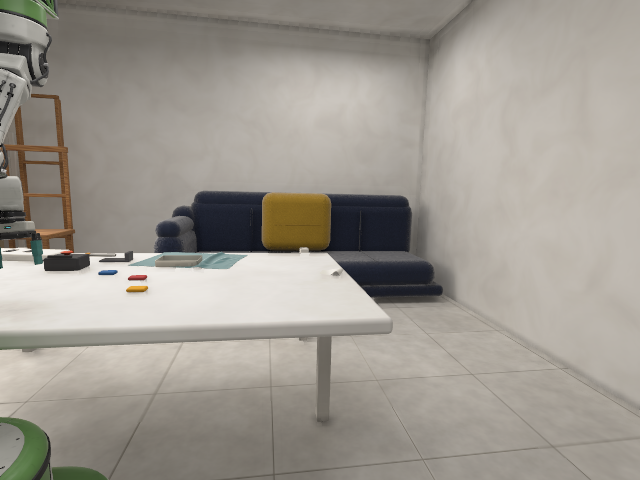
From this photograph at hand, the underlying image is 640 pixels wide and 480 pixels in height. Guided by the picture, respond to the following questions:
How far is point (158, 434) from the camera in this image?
1517 mm

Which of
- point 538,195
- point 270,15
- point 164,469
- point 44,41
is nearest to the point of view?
point 44,41

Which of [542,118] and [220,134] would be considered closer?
[542,118]

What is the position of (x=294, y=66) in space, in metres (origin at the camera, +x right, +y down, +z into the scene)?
(-0.284, -1.933, 3.877)

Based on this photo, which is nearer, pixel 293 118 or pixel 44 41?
pixel 44 41

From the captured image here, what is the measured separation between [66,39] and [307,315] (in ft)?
13.809

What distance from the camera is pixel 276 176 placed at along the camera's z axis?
4018 mm

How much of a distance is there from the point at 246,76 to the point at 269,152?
842 mm

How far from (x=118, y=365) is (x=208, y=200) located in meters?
1.936

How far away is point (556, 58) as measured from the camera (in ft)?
7.530

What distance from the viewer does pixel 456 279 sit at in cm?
348.6

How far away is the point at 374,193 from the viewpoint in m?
4.225

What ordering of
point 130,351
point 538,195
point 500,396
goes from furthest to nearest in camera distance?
point 538,195 > point 130,351 > point 500,396

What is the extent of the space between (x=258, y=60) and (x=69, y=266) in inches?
125.60

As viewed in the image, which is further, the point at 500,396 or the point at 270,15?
the point at 270,15

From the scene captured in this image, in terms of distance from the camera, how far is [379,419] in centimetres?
165.4

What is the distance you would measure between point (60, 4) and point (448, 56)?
3954 mm

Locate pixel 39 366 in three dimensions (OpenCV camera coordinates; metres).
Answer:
(-1.657, 0.747, 2.056)

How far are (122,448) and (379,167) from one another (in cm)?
359.7

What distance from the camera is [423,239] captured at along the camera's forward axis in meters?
4.216

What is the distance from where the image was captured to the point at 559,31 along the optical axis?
2272 millimetres

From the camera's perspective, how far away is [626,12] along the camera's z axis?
6.071 feet

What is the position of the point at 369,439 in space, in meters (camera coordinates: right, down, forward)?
(0.216, 0.871, 1.519)
